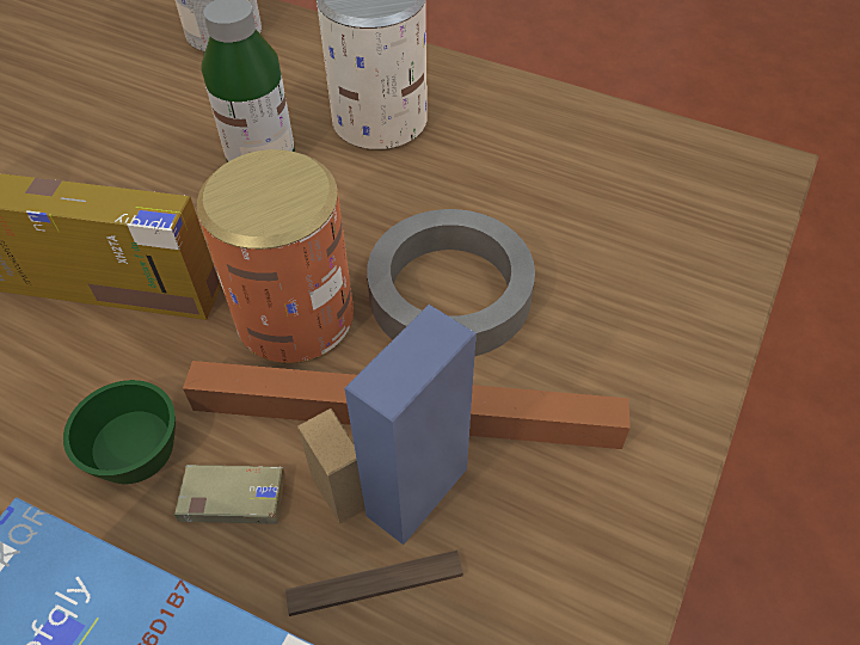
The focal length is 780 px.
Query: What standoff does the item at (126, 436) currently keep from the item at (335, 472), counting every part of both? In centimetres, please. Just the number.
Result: 7.4
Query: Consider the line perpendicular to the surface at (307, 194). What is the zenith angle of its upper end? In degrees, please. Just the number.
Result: 0
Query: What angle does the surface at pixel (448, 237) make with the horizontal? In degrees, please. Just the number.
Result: 90
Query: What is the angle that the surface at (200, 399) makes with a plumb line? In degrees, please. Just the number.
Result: 0
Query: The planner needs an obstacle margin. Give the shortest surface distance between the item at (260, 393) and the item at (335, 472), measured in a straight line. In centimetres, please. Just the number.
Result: 2.3
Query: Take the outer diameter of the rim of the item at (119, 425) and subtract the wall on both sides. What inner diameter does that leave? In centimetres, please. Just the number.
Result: 5.3
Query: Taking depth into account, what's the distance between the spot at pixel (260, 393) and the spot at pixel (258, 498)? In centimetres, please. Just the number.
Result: 5.8
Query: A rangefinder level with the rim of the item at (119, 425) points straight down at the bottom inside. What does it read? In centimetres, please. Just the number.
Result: 2.0
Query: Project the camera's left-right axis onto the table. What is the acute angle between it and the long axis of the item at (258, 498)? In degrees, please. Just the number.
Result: 2
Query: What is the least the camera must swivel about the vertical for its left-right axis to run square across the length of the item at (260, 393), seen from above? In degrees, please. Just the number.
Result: 83
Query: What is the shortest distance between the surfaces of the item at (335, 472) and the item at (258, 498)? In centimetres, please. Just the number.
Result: 1.5
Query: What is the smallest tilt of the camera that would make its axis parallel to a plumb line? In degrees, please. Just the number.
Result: 37
